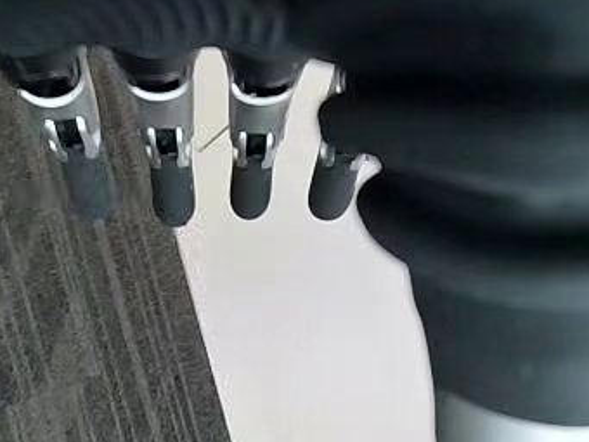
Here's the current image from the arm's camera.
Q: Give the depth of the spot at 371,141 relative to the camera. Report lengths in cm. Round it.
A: 6 centimetres.
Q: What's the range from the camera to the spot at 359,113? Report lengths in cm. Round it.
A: 6 centimetres.
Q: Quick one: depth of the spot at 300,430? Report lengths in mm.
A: 532 millimetres.
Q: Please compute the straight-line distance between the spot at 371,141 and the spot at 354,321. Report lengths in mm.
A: 402 millimetres.
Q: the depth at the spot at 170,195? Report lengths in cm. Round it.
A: 18 centimetres.
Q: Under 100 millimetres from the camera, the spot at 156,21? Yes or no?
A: Yes.
